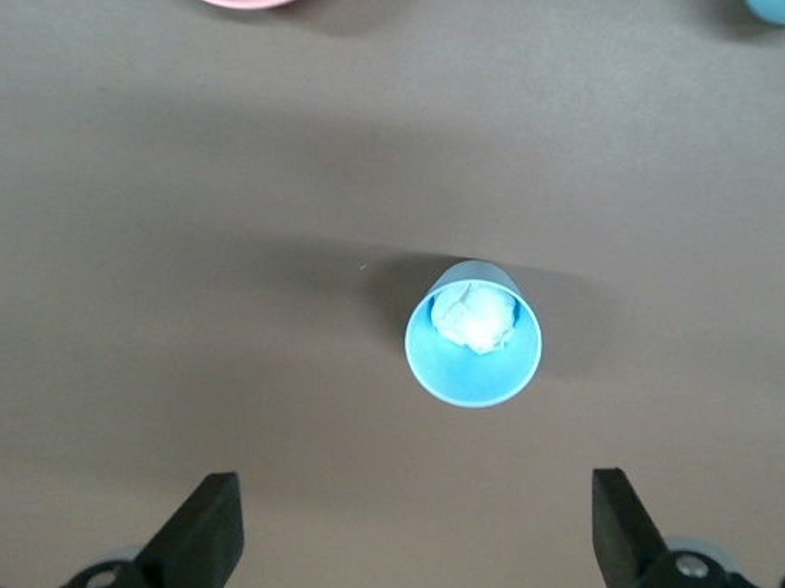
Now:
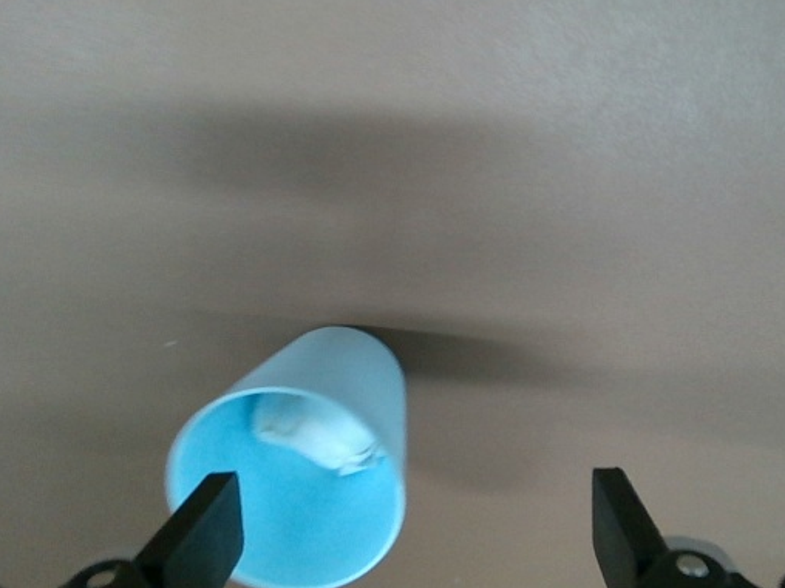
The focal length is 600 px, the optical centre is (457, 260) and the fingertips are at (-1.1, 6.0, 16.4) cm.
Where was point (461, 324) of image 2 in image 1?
[556, 264]
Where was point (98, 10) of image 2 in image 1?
[351, 52]
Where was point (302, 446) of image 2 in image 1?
[457, 337]
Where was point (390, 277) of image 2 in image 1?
[512, 230]
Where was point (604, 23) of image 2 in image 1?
[663, 79]
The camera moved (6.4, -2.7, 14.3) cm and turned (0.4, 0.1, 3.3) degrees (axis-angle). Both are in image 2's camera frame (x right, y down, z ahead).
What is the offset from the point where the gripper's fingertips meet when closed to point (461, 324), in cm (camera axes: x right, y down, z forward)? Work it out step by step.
In image 1: (556, 264)
Lens distortion: small
With the camera's turn undone = (556, 264) rotated by (-0.4, -0.1, -3.3) degrees = (555, 263)
Disparity in x = 555 - 461 = 94 px
Pixels from centre = 555 - 457 = 98 px
Depth = (focal length × move right - pixels from centre × move ahead) / disparity = (600 × 6.4 - 98 × 14.3) / 94 = (3840 - 1401.4) / 94 = 2438.6 / 94 = 25.9 cm
Right of the camera = (x - centre x) × depth / focal length = (461 - 457) × 25.9 / 600 = 0.2 cm
Down from the camera = (y - centre y) × depth / focal length = (324 - 260) × 25.9 / 600 = 2.8 cm
From the fingertips = (right, down, depth) - fingertips = (0.2, 2.8, 25.9) - (-1.1, 6.0, 16.4) = (1.3, -3.2, 9.5) cm
Between the fingers? no
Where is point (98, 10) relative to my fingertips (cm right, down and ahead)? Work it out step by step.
In image 1: (351, 52)
Lens distortion: small
With the camera's turn undone = (351, 52) rotated by (-0.4, -0.1, -3.3) degrees = (339, 63)
Disparity in x = 339 - 98 = 241 px
Pixels from centre = 339 - 457 = -118 px
Depth = (focal length × move right - pixels from centre × move ahead) / disparity = (600 × 6.4 - (-118) × 14.3) / 241 = (3840 - (-1687.4)) / 241 = 5527.4 / 241 = 22.9 cm
Right of the camera ≈ -13.9 cm
Down from the camera ≈ -9.7 cm
From the fingertips = (right, down, depth) - fingertips = (-13.9, -9.7, 22.9) - (-1.1, 6.0, 16.4) = (-12.8, -15.7, 6.5) cm
Between the fingers? no
